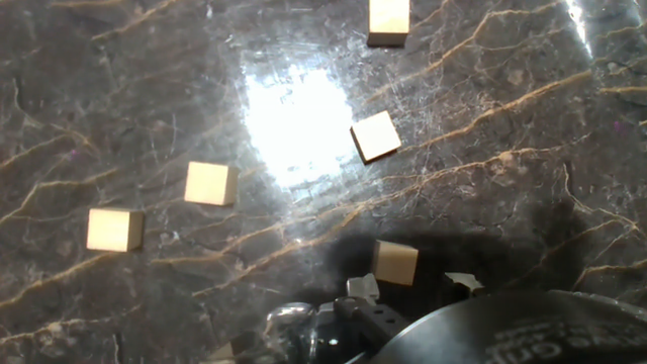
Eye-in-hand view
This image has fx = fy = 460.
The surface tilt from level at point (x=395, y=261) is 7°.
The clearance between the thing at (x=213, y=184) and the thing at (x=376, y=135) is 6.2 cm.
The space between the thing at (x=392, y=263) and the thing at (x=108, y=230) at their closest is 11.9 cm.
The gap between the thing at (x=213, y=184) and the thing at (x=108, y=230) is 2.6 cm.
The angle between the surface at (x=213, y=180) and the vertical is 88°.
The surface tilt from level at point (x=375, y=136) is 2°.
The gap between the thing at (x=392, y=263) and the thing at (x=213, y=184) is 7.6 cm.
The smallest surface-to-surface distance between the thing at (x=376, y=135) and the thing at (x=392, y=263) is 4.0 cm.
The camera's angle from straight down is 0°.
